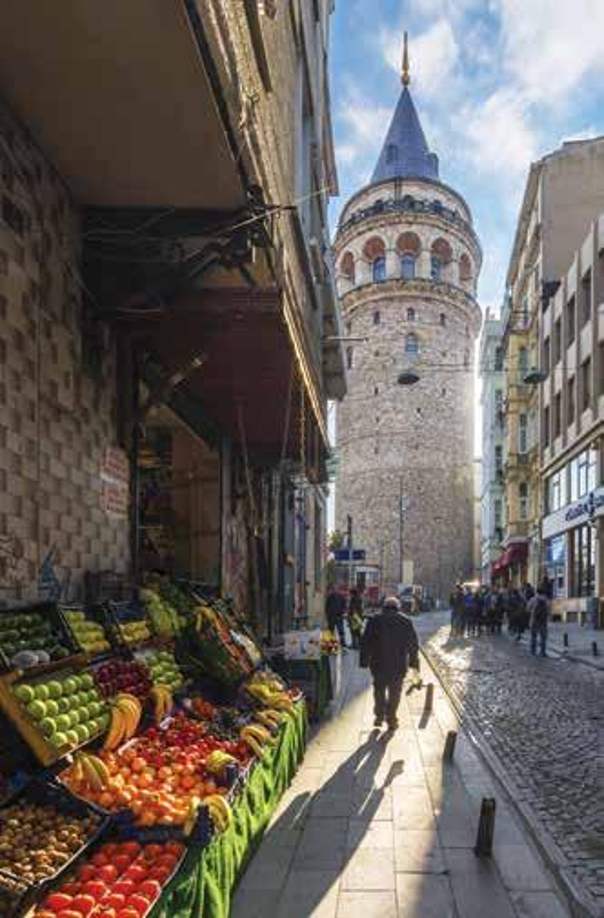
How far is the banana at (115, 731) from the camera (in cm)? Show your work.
Opposite edges: (119, 707), (108, 750)
True size ≈ 28.7 cm
Size in pixels = √((119 − 108)² + (750 − 707)²) = 44 px
Focal length ≈ 820 px
Distance from the camera = focal length × true size / size in pixels = 820 × 28.7 / 44 = 534.9 cm
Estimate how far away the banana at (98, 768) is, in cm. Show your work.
Opposite edges: (94, 754), (99, 787)
True size ≈ 19.4 cm
Size in pixels = √((99 − 94)² + (787 − 754)²) = 33 px
Distance from the camera = focal length × true size / size in pixels = 820 × 19.4 / 33 = 482.1 cm
